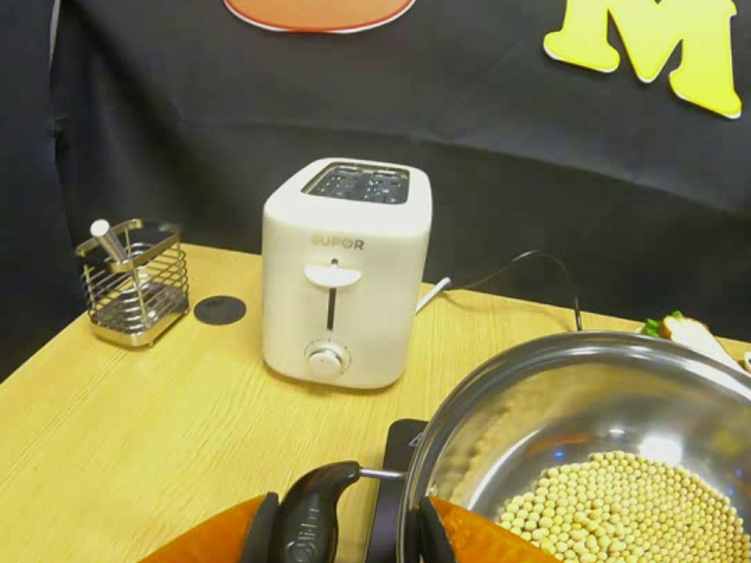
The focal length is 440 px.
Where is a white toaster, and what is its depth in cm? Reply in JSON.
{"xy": [349, 213], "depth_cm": 28.0}
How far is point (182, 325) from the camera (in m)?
0.390
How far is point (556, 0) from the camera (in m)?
0.408
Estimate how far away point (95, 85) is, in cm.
46.9
